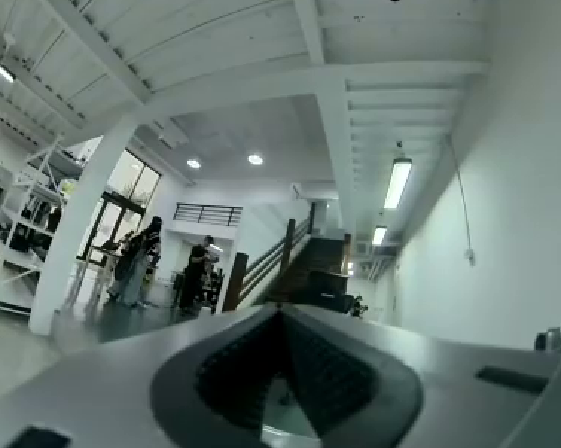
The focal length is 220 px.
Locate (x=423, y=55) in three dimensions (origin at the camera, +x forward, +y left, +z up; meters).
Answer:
(1.205, -1.061, 1.207)

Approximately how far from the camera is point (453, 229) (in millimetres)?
1953

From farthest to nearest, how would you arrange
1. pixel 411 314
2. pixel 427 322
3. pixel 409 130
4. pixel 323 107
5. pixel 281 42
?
pixel 411 314 → pixel 427 322 → pixel 409 130 → pixel 323 107 → pixel 281 42

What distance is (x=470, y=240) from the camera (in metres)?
1.569

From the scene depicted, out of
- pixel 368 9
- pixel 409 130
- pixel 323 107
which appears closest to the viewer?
pixel 368 9

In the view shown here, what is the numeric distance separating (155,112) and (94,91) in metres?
1.131

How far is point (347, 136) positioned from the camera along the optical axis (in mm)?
2050

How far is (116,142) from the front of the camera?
2147mm

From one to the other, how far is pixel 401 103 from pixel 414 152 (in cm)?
79.7

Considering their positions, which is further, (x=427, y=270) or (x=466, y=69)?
(x=427, y=270)

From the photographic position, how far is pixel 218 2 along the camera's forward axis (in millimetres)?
1126

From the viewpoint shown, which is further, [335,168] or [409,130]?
[335,168]

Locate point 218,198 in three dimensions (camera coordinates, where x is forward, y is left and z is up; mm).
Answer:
(6066, 1735, 684)

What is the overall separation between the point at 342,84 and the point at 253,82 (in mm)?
709

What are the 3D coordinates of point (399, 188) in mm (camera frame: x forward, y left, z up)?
(2422, -1396, 396)

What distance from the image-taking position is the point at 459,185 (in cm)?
180.0

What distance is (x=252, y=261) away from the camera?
12.344ft

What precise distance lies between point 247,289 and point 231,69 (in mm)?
3120

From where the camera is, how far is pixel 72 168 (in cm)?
208.0

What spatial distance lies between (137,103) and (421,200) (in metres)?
4.075

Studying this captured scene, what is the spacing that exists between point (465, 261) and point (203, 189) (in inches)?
241.62

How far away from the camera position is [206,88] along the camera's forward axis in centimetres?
172.8

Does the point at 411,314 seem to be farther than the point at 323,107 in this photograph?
Yes
